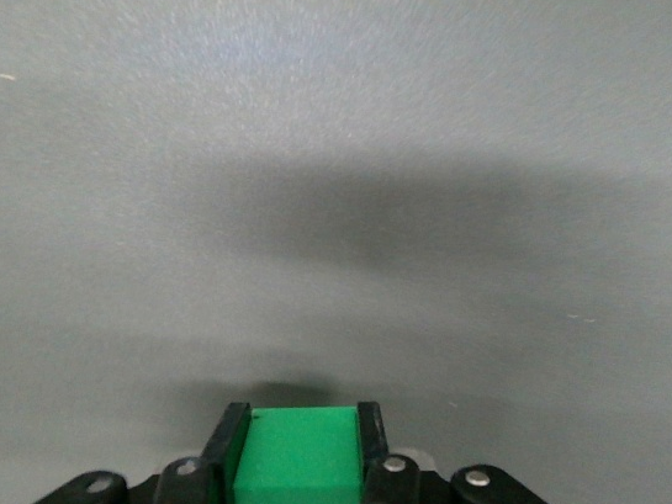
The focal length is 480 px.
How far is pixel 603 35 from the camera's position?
0.446 ft

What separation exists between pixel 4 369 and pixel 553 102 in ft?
0.680

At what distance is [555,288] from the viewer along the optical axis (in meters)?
0.157

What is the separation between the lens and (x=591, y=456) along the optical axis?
6.89 inches

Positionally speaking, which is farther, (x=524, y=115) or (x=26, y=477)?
(x=26, y=477)

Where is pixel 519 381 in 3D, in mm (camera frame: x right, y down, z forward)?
(65, 46, 167)

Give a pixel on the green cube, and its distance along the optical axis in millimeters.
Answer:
[294, 467], 133 millimeters

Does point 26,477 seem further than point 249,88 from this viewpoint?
Yes

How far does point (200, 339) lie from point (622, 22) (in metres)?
0.162

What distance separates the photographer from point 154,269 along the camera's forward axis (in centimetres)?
16.0

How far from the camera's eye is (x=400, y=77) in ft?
0.462

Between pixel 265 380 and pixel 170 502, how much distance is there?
74mm

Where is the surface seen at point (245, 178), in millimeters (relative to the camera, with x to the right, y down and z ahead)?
(-28, -23, 150)

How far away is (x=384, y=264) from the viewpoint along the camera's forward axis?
0.514 ft

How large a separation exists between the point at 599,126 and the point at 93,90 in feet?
0.499

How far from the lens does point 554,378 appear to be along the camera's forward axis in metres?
0.166

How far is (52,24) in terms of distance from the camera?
0.140 m

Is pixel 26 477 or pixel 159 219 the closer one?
pixel 159 219
